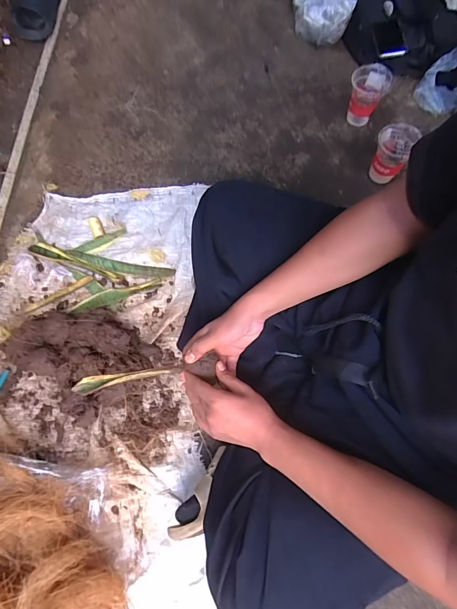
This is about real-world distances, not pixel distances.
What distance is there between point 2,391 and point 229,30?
46.81 inches

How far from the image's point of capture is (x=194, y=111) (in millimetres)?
967

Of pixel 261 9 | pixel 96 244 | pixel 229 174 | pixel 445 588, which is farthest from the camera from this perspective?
pixel 261 9

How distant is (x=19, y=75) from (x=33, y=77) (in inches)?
1.32

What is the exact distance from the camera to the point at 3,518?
21.06 inches

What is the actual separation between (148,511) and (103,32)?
1.276 m

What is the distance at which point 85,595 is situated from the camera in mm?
514

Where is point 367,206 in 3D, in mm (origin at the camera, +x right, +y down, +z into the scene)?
(171, -121, 441)

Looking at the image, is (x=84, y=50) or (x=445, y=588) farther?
(x=84, y=50)

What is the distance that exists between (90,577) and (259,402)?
14.24 inches

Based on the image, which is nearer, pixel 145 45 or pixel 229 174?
pixel 229 174

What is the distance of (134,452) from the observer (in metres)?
0.655

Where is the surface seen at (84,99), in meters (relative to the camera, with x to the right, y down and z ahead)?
(-0.391, -0.555, 0.971)

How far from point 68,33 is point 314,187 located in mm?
877

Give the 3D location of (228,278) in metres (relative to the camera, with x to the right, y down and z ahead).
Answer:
(0.000, -0.039, 0.546)

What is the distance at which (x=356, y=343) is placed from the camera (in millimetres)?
449

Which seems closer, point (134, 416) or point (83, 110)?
point (134, 416)

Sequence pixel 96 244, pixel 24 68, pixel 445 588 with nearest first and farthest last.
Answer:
1. pixel 445 588
2. pixel 96 244
3. pixel 24 68

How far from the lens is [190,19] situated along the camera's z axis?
1184mm

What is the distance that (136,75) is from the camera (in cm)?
101.7

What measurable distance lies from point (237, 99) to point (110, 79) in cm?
36.5

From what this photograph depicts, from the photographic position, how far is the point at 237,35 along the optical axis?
110.7cm

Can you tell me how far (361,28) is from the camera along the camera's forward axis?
1.058m
